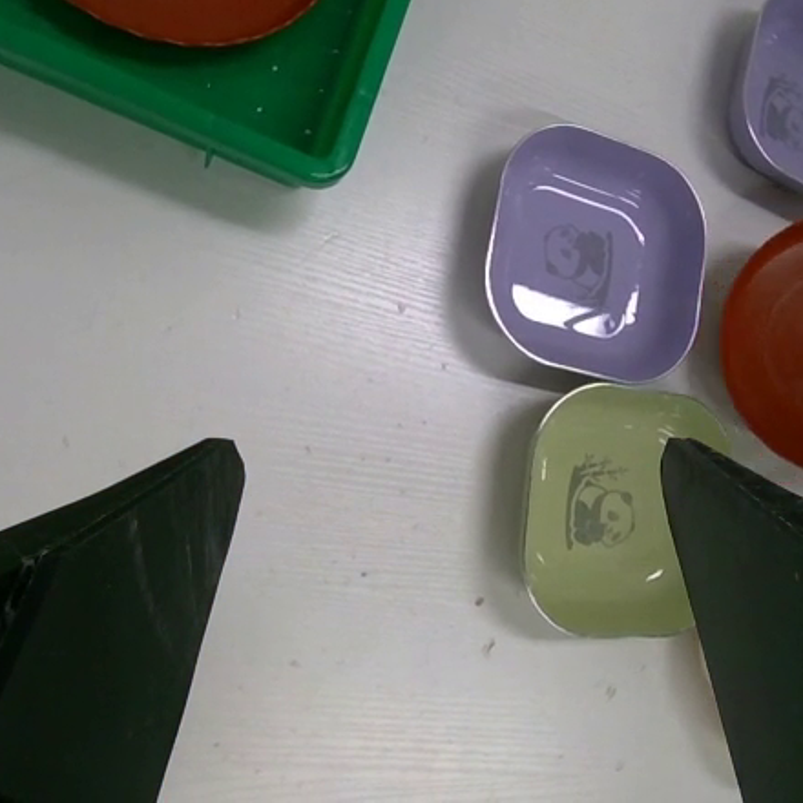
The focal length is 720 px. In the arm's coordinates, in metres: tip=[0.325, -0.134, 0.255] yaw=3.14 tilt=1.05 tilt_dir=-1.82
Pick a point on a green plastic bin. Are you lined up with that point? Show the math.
Green plastic bin: pixel (278, 104)
Where the gripper would land if lowered vertically: (286, 457)
Gap right in the picture ≈ -0.010 m
Gap up in the picture ≈ 0.187 m
Picture right, in the arm's axes = (cos(yaw), sin(yaw)) = (cos(3.14), sin(3.14)) = (-1.000, 0.002)
Picture up, in the arm's axes = (-sin(yaw), cos(yaw)) = (-0.002, -1.000)
Move = gap right × picture right + gap up × picture up = -0.010 × (-1.000, 0.002) + 0.187 × (-0.002, -1.000) = (0.010, -0.187) m
New position = tip + move = (0.325, -0.134) + (0.010, -0.187) = (0.335, -0.321) m
Distance to move = √(0.010² + (-0.187)²) = 0.187 m
Lined up (within 0.02 m)? 0.187 ≥ 0.02, so no
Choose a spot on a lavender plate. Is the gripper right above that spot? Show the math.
Lavender plate: pixel (599, 238)
Where the gripper would land if lowered vertically: (286, 457)
Gap right in the picture ≈ 0.190 m
Gap up in the picture ≈ 0.136 m
Picture right, in the arm's axes = (cos(yaw), sin(yaw)) = (cos(3.14), sin(3.14)) = (-1.000, 0.002)
Picture up, in the arm's axes = (-sin(yaw), cos(yaw)) = (-0.002, -1.000)
Move = gap right × picture right + gap up × picture up = 0.190 × (-1.000, 0.002) + 0.136 × (-0.002, -1.000) = (-0.190, -0.136) m
New position = tip + move = (0.325, -0.134) + (-0.190, -0.136) = (0.135, -0.270) m
Distance to move = √((-0.190)² + (-0.136)²) = 0.234 m
Lined up (within 0.02 m)? 0.234 ≥ 0.02, so no
